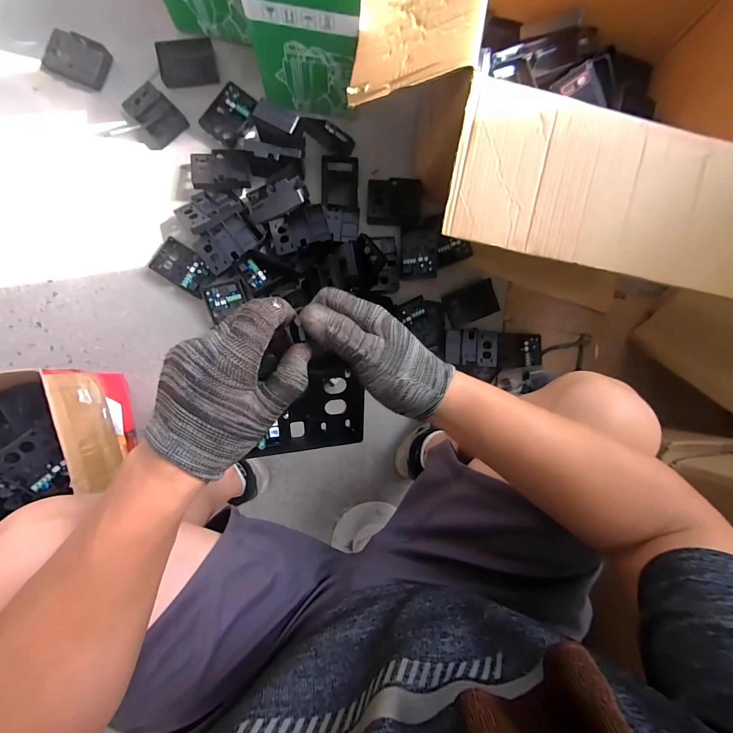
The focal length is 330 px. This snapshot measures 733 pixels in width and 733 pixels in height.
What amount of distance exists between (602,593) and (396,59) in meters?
0.81

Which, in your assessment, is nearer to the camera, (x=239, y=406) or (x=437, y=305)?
(x=239, y=406)

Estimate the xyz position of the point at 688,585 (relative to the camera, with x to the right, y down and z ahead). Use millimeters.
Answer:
(218, 148, 222)

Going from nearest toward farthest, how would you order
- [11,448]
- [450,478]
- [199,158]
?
[450,478] < [11,448] < [199,158]

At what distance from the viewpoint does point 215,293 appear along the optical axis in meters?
0.72

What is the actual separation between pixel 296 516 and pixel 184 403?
637 millimetres

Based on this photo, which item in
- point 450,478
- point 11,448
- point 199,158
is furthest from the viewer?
point 199,158

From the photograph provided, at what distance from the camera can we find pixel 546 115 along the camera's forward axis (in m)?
0.47

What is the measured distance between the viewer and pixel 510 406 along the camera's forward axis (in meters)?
0.27

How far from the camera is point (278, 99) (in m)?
0.74

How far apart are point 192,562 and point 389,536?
0.26 meters

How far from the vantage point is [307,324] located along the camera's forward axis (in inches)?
9.60

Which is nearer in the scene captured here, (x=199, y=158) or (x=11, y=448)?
(x=11, y=448)

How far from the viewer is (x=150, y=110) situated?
721 millimetres

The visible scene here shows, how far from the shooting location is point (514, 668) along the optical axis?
0.801 ft

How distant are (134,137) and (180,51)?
21.2 cm

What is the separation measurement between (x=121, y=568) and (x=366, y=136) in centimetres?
91.1

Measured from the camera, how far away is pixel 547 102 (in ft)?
1.55

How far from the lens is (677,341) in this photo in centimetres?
67.6

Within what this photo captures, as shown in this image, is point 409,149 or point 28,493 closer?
point 28,493

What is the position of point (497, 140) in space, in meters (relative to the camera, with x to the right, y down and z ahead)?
(0.190, -0.327, 0.475)

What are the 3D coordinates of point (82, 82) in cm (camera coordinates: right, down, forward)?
(-62.2, -62.2, 71.8)

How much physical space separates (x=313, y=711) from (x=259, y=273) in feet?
2.29
